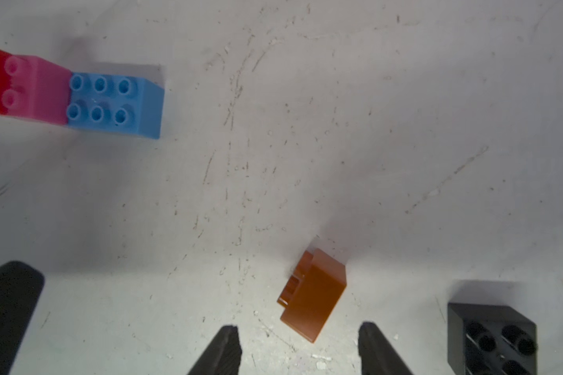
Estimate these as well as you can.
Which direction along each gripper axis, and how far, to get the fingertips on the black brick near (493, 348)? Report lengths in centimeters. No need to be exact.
The fingertips will meet the black brick near (493, 348) after a gripper-frame move of 9 cm right, 3 cm down and 2 cm forward.

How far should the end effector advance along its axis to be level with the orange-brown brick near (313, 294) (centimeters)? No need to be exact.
The axial distance from the jaws to the orange-brown brick near (313, 294) is 3 cm.

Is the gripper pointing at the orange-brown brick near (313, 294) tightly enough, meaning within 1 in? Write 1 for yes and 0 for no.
1

